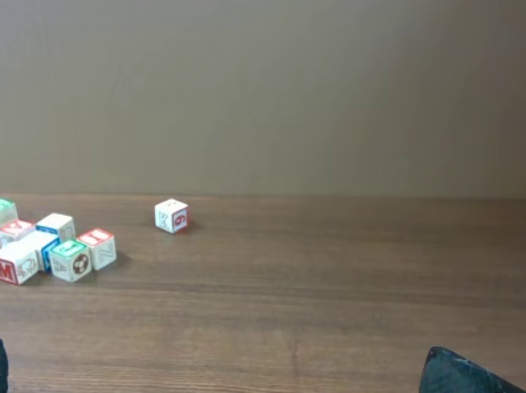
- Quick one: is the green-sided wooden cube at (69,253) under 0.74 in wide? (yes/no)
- no
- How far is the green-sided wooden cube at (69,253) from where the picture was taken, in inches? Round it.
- Somewhere near 17 in.
